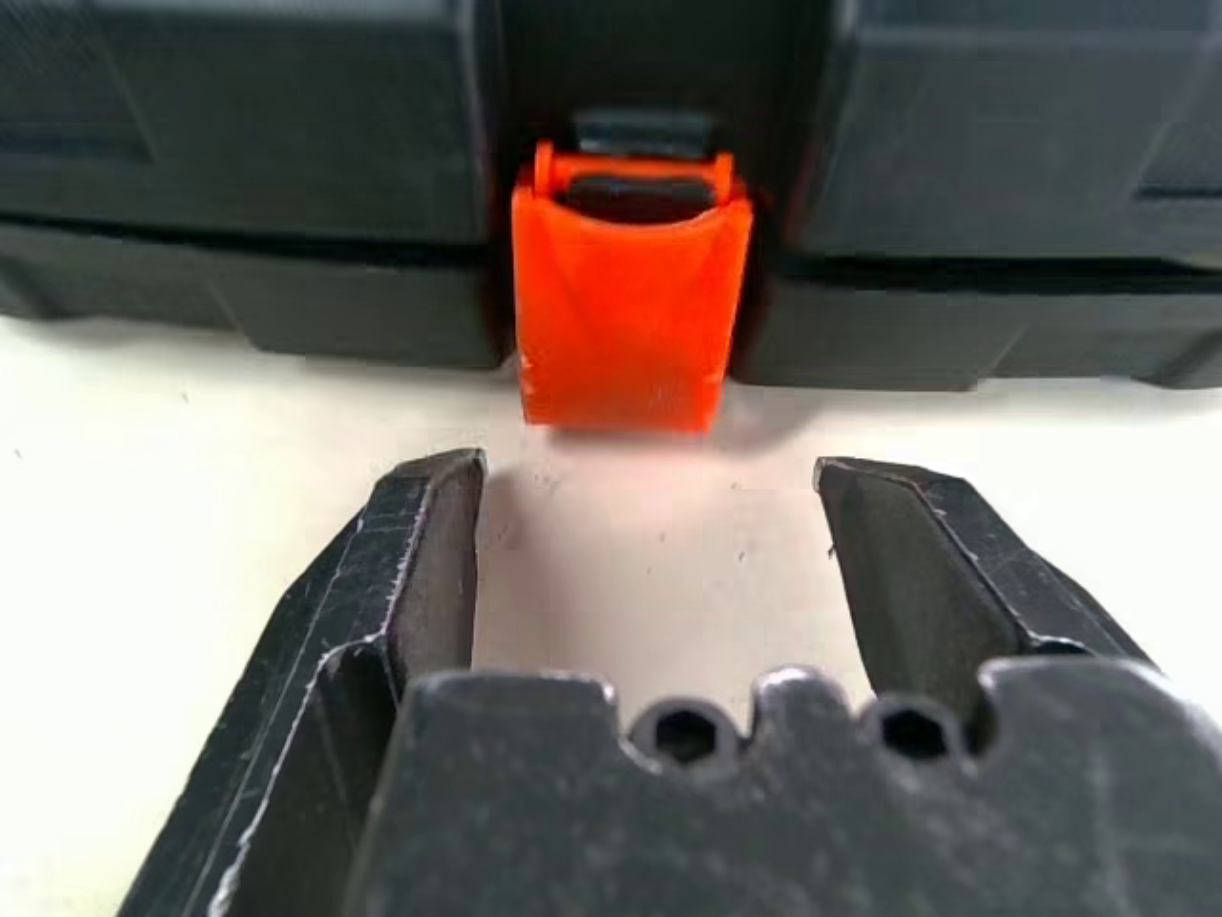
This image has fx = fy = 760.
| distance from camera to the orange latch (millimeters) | 87 |
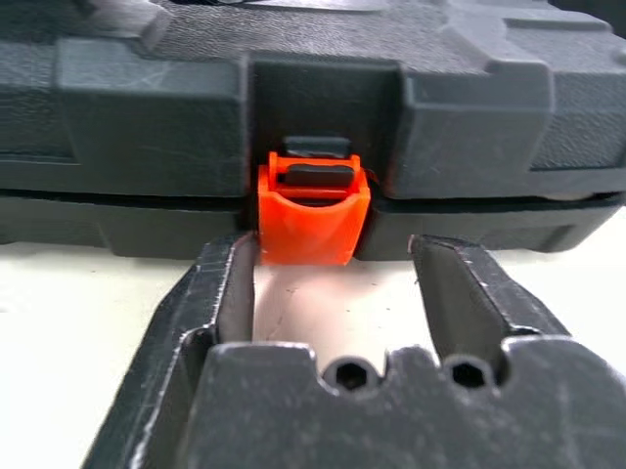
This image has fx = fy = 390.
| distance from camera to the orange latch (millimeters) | 89 |
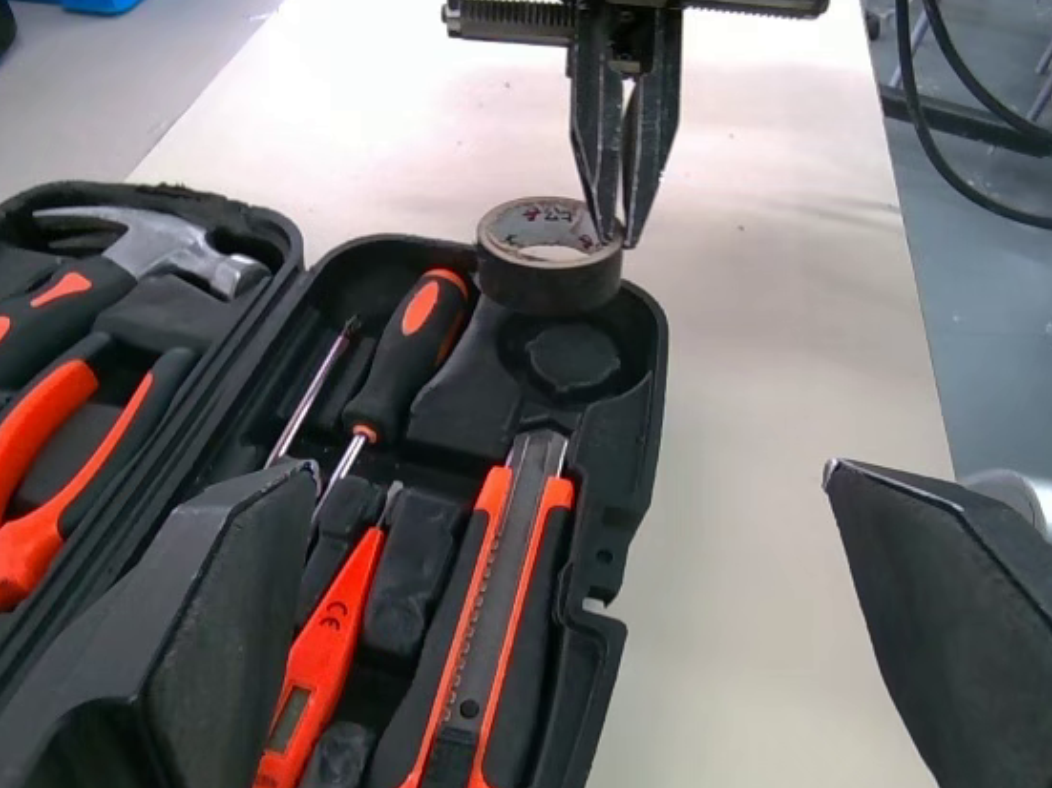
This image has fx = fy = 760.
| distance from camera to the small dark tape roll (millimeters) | 278 |
